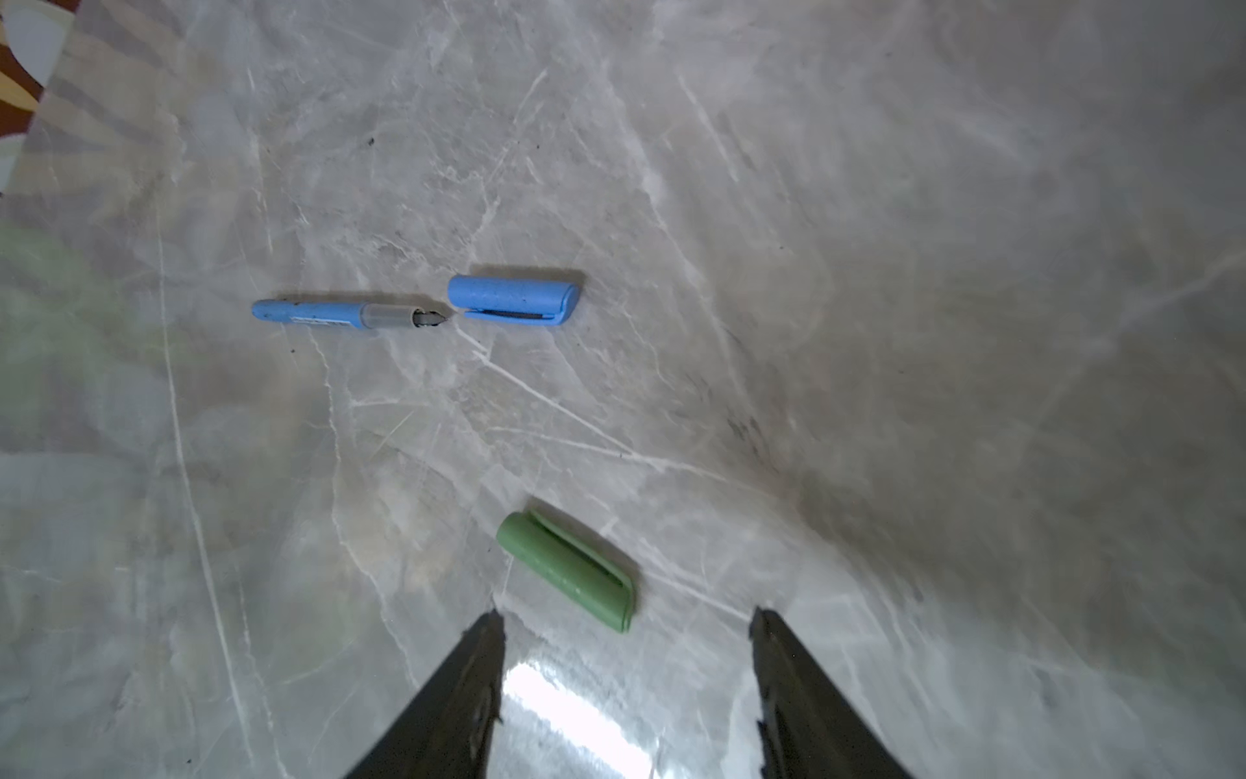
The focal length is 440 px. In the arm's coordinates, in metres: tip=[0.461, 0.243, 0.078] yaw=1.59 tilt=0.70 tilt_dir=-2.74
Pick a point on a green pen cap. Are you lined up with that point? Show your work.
Green pen cap: pixel (566, 570)
Spot straight below the gripper: (677, 574)
Offset right in the picture ≈ -0.039 m
Offset up in the picture ≈ 0.001 m
Picture right, in the arm's axes = (cos(yaw), sin(yaw)) = (cos(1.59), sin(1.59)) = (-0.019, 1.000)
Picture up, in the arm's axes = (-sin(yaw), cos(yaw)) = (-1.000, -0.019)
Move = offset right × picture right + offset up × picture up = -0.039 × (-0.019, 1.000) + 0.001 × (-1.000, -0.019) = (0.000, -0.039) m
Goal = tip + move = (0.461, 0.243) + (0.000, -0.039) = (0.461, 0.204) m
Length of the move = √(0.000² + (-0.039)²) = 0.039 m
Lined up (within 0.02 m)? 0.039 ≥ 0.02, so no
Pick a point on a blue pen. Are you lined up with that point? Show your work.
Blue pen: pixel (343, 315)
Spot straight below the gripper: (677, 574)
Offset right in the picture ≈ -0.155 m
Offset up in the picture ≈ 0.101 m
Picture right, in the arm's axes = (cos(yaw), sin(yaw)) = (cos(1.59), sin(1.59)) = (-0.019, 1.000)
Picture up, in the arm's axes = (-sin(yaw), cos(yaw)) = (-1.000, -0.019)
Move = offset right × picture right + offset up × picture up = -0.155 × (-0.019, 1.000) + 0.101 × (-1.000, -0.019) = (-0.098, -0.157) m
Goal = tip + move = (0.461, 0.243) + (-0.098, -0.157) = (0.363, 0.086) m
Length of the move = √((-0.098)² + (-0.157)²) = 0.185 m
Lined up (within 0.02 m)? 0.185 ≥ 0.02, so no
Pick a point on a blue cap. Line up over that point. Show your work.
Blue cap: pixel (514, 300)
Spot straight below the gripper: (677, 574)
Offset right in the picture ≈ -0.062 m
Offset up in the picture ≈ 0.097 m
Picture right, in the arm's axes = (cos(yaw), sin(yaw)) = (cos(1.59), sin(1.59)) = (-0.019, 1.000)
Picture up, in the arm's axes = (-sin(yaw), cos(yaw)) = (-1.000, -0.019)
Move = offset right × picture right + offset up × picture up = -0.062 × (-0.019, 1.000) + 0.097 × (-1.000, -0.019) = (-0.096, -0.064) m
Goal = tip + move = (0.461, 0.243) + (-0.096, -0.064) = (0.365, 0.179) m
Length of the move = √((-0.096)² + (-0.064)²) = 0.115 m
Already lined up (within 0.02 m)? 0.115 ≥ 0.02, so no
